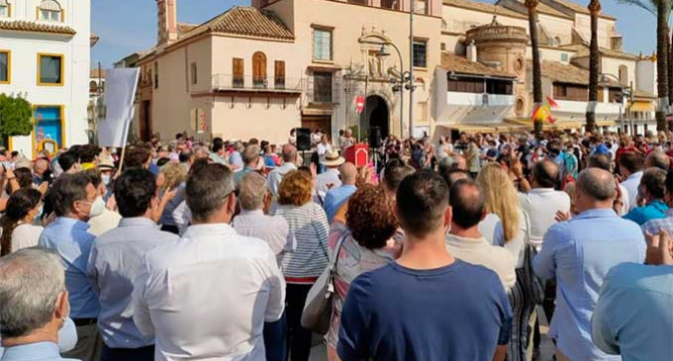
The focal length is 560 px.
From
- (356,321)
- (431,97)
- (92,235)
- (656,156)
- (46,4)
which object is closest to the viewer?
(356,321)

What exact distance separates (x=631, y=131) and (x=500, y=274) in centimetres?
5241

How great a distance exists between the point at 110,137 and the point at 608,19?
69307mm

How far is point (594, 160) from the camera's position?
641 centimetres

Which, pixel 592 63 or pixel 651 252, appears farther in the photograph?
pixel 592 63

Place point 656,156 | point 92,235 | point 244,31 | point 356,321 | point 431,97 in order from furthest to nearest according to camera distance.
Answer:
point 431,97 > point 244,31 > point 656,156 > point 92,235 > point 356,321

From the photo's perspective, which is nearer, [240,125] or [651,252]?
[651,252]

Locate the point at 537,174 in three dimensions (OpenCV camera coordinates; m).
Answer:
(1.77, -0.05, 4.89)

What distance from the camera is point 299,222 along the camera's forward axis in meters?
4.64

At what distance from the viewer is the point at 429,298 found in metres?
2.14

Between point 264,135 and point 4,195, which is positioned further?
point 264,135

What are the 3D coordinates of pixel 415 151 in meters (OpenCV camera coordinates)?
(2.63, -0.96, 18.59)

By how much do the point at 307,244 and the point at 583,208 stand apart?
2.15 meters

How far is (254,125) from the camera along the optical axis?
33344mm

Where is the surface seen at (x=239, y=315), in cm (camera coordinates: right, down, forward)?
(-48, 66, 271)

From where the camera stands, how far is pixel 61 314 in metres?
1.96

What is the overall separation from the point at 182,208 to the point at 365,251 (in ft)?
10.3

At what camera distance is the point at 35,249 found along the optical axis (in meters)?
2.10

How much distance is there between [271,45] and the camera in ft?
110

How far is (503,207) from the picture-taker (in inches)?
157

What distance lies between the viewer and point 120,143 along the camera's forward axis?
6.93 m

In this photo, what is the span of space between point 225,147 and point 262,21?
2247 cm

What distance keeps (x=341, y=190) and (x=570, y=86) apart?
4818cm
